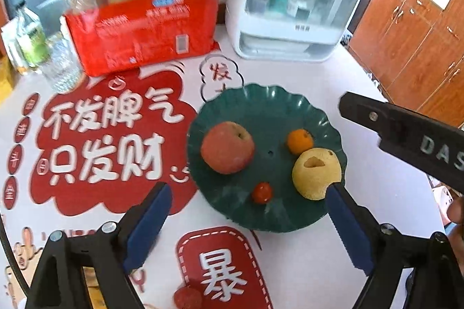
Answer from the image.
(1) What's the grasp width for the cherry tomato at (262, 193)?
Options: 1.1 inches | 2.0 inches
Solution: 1.1 inches
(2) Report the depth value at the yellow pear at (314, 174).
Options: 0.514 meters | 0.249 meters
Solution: 0.249 meters
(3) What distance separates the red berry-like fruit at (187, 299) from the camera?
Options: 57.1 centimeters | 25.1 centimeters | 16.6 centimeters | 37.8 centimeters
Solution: 16.6 centimeters
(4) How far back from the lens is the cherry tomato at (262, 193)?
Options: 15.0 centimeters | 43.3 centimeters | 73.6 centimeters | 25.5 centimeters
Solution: 25.5 centimeters
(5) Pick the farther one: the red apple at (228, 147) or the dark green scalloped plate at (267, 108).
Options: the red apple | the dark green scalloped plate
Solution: the dark green scalloped plate
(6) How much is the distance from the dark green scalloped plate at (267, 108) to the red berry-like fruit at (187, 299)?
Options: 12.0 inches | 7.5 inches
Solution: 12.0 inches
